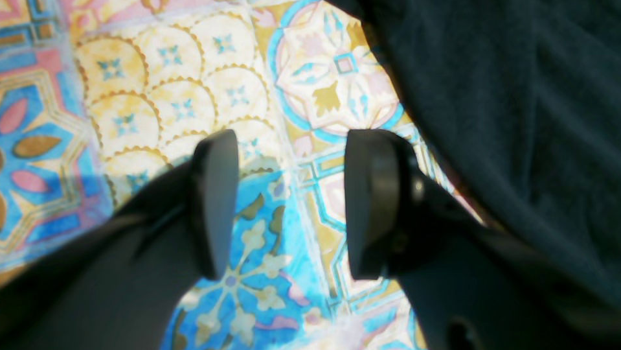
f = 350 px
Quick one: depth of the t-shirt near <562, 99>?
22.8 cm
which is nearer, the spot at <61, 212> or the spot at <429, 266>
the spot at <429, 266>
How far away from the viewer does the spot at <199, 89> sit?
18.0 cm
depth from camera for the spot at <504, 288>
6.1 cm
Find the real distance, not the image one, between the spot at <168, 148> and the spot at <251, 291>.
8.3 cm
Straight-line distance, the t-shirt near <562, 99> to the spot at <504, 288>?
22.1 cm
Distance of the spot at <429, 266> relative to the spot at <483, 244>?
1.9 cm
